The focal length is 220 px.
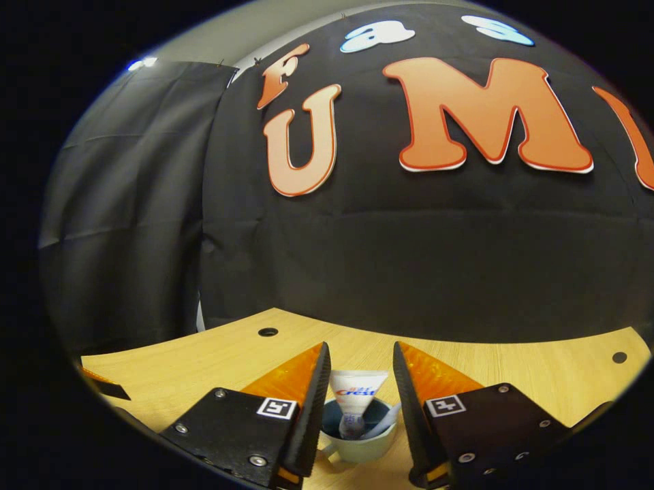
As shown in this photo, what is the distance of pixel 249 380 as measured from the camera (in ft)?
1.089

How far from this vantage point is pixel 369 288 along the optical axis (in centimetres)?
47.3

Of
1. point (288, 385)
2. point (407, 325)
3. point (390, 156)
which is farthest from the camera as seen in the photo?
point (407, 325)

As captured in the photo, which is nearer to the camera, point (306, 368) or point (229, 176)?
point (306, 368)

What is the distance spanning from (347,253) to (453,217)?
247 millimetres

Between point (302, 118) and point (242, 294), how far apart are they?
0.686 metres

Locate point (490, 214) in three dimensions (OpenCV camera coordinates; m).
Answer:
(0.266, -0.060, 0.282)

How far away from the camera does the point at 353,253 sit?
1.571 ft

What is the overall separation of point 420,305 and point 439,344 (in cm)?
12.3

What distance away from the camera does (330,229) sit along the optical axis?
507 mm

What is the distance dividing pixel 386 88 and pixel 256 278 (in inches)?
29.14

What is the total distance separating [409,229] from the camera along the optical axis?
387mm

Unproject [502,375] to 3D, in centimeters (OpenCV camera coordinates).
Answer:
(29.7, 26.4, 22.1)

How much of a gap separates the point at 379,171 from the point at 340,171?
0.095 metres

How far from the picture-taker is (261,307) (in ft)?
2.447

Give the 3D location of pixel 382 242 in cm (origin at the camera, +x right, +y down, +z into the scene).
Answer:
(11.1, -0.6, 42.9)

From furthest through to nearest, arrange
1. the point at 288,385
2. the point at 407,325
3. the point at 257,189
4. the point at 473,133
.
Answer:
the point at 257,189, the point at 407,325, the point at 473,133, the point at 288,385

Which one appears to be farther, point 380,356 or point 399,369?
point 380,356

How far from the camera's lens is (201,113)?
0.683 m

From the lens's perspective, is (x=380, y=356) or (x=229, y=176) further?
(x=229, y=176)

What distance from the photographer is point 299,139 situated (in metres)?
0.524

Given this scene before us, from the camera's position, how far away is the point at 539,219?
0.222 m

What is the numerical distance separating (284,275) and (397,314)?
36.7 cm
